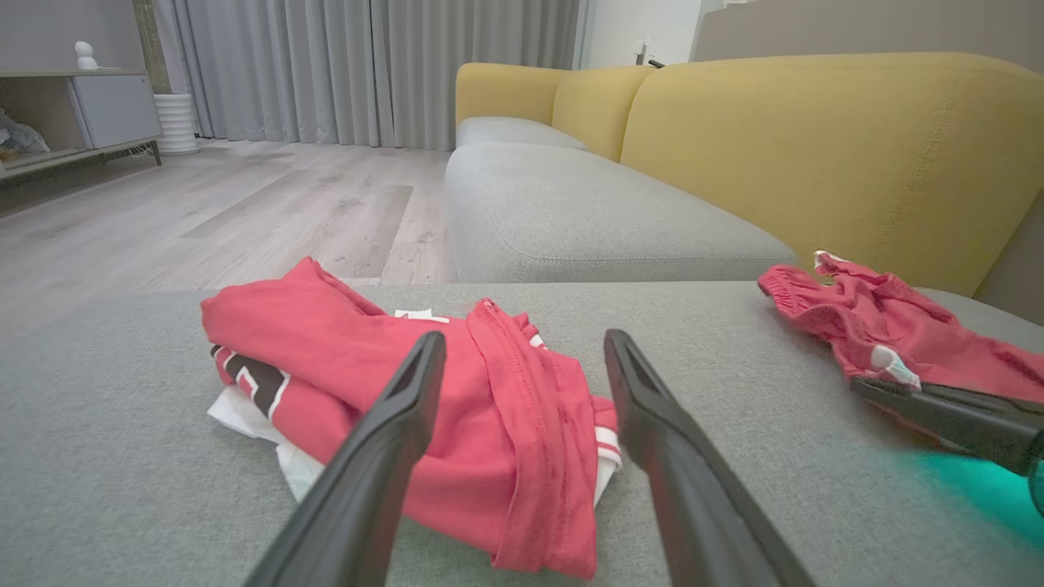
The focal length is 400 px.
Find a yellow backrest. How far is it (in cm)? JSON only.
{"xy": [868, 152], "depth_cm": 62.6}
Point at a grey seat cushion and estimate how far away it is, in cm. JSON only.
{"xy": [564, 217], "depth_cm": 66.7}
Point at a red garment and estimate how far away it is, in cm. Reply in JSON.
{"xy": [502, 479], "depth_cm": 14.8}
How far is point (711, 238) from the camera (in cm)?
67.3
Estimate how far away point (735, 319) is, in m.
0.34
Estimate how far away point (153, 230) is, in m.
1.38
